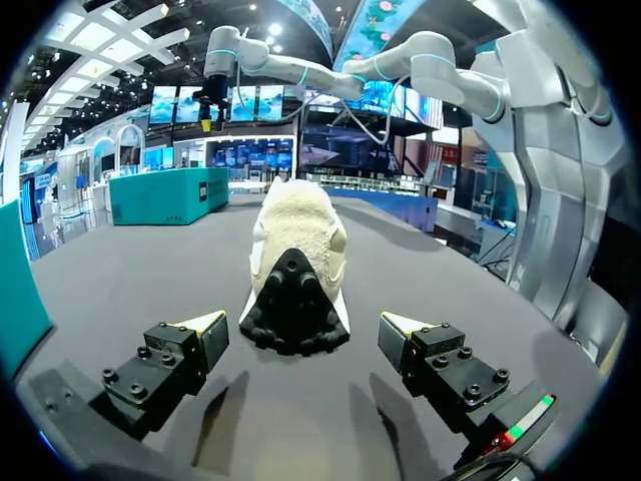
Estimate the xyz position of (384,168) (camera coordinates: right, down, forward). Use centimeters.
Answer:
(91.4, -93.1, 256.7)

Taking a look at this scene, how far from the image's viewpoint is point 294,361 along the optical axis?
139mm

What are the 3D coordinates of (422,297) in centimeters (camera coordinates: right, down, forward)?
(12.9, 6.9, 22.5)

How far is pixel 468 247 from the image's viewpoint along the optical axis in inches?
82.79

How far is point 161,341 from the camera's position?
56 millimetres

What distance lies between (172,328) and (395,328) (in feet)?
0.324

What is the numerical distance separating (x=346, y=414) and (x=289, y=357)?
6.2 cm

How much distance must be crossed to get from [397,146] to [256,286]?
9.434 ft

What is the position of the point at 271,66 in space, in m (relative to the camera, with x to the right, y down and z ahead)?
(-0.145, -0.595, 0.537)

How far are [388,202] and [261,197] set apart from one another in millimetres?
1933

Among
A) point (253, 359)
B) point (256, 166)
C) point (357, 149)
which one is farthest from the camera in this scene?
point (256, 166)

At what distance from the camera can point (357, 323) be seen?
0.185 meters

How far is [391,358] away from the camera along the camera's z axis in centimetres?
9.0

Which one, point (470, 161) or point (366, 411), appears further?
point (470, 161)

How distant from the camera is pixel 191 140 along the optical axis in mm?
4448

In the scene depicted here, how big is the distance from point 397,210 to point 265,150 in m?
4.116

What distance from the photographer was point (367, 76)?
0.573 meters

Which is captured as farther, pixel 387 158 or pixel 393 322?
pixel 387 158

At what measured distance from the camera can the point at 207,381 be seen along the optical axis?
0.355 ft

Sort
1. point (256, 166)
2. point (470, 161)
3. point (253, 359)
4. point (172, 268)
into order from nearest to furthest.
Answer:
point (253, 359) < point (172, 268) < point (470, 161) < point (256, 166)

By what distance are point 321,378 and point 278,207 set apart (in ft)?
0.391

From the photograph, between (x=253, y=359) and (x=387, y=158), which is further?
(x=387, y=158)

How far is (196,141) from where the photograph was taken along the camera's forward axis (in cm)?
449.4
